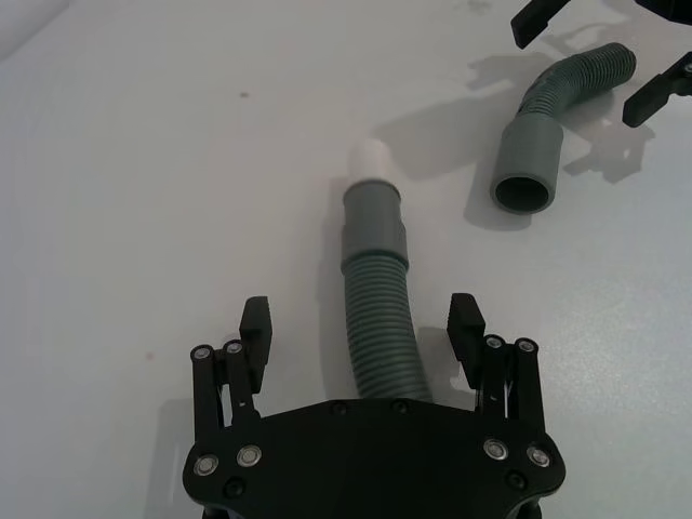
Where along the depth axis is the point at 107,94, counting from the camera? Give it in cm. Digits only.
23.7
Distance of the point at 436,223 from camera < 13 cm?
No
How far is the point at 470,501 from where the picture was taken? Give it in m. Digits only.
0.090
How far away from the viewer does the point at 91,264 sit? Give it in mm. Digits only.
182
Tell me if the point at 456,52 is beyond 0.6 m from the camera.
No
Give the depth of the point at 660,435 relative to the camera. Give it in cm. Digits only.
14.5
